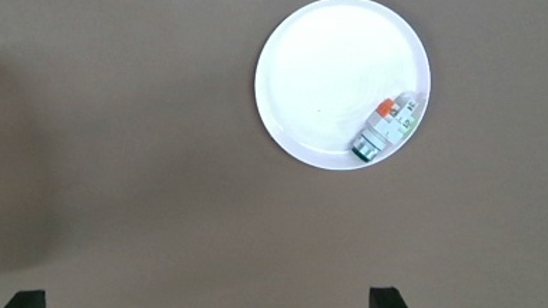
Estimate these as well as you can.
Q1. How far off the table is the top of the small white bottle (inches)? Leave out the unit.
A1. 0.8

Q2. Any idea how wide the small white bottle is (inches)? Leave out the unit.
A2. 1.7

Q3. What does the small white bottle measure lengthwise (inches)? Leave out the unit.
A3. 3.5

